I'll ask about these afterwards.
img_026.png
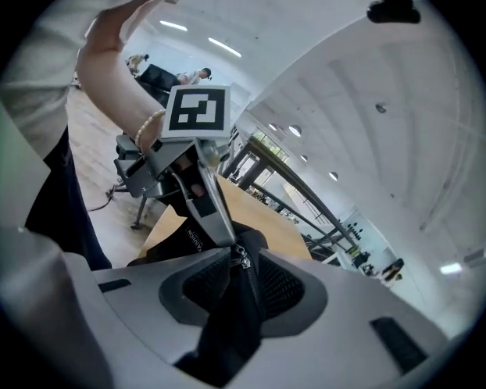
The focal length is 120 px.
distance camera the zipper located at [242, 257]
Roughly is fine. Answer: 13 centimeters
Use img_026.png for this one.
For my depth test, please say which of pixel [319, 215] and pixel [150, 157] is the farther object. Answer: pixel [319, 215]
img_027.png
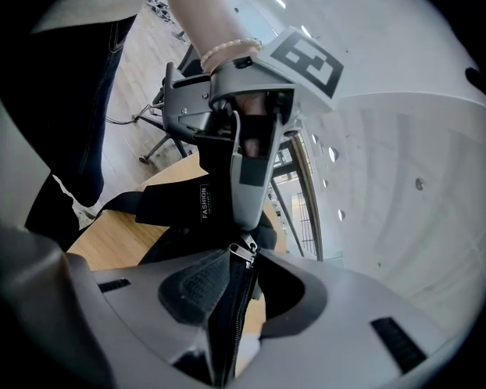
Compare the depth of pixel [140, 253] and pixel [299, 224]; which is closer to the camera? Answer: pixel [140, 253]
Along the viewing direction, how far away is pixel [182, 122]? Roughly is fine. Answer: 11 centimeters
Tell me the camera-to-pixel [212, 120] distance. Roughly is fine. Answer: 11 centimeters
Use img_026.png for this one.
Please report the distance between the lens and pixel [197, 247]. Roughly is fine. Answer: 16 centimeters
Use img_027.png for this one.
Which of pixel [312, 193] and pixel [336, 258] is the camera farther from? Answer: pixel [336, 258]
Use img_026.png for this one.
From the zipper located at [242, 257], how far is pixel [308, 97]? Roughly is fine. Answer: 497 centimeters
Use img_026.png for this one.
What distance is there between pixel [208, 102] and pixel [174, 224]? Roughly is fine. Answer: 27 centimeters
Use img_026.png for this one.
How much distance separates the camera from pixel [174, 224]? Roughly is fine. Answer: 26 centimeters
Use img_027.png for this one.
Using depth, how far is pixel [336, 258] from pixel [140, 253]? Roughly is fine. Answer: 758 centimeters
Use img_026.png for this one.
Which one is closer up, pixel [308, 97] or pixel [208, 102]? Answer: pixel [208, 102]
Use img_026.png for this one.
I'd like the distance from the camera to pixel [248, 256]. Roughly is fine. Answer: 13 centimeters
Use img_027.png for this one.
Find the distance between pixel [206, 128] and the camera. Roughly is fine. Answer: 11 centimeters
